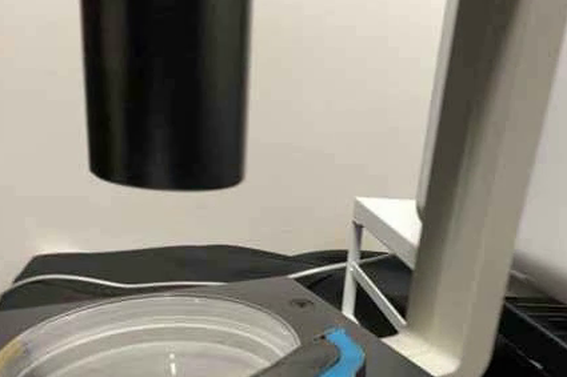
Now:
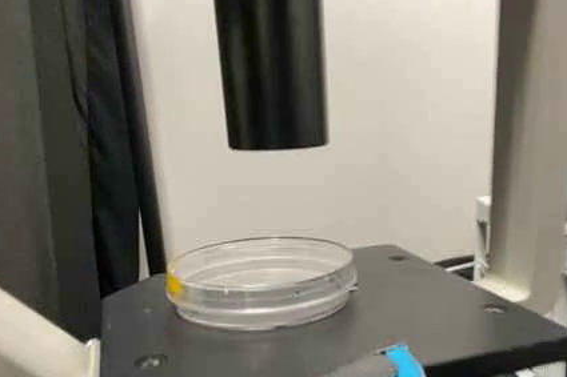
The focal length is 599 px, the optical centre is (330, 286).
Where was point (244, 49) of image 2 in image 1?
[127, 32]
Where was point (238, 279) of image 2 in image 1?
[93, 352]
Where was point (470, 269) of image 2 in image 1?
[341, 270]
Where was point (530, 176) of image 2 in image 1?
[475, 231]
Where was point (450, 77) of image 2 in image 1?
[330, 58]
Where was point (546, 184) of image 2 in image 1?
[492, 242]
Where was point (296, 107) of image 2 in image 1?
[203, 129]
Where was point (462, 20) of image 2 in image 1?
out of view
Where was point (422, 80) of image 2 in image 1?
[300, 56]
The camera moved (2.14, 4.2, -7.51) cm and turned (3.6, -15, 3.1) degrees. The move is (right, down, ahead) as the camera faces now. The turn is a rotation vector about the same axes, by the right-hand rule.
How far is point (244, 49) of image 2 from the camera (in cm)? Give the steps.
Match in image 1: (127, 32)
Lens distortion: small
Without the rotation = (127, 32) rotated by (-3.6, 15, -3.1) degrees = (282, 94)
Shift in y = 94 − 49 = 45 px
Pixels from centre = 94 − 286 = -192 px
Depth = (focal length × move down − pixels from centre × move ahead) / shift = (599 × 4.2 − (-192) × (-7.51)) / 45 = (2515.8 − 1441.92) / 45 = 1073.88 / 45 = 23.9 cm
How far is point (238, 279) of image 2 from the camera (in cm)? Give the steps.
Match in image 1: (93, 352)
Lens distortion: small
Without the rotation = (93, 352) rotated by (-3.6, 15, -3.1) degrees = (264, 393)
Shift in y = 393 − 279 = 114 px
Pixels from centre = 393 − 286 = 107 px
Depth = (focal length × move down − pixels from centre × move ahead) / shift = (599 × 4.2 − 107 × (-7.51)) / 114 = (2515.8 − (-803.57)) / 114 = 3319.37 / 114 = 29.1 cm
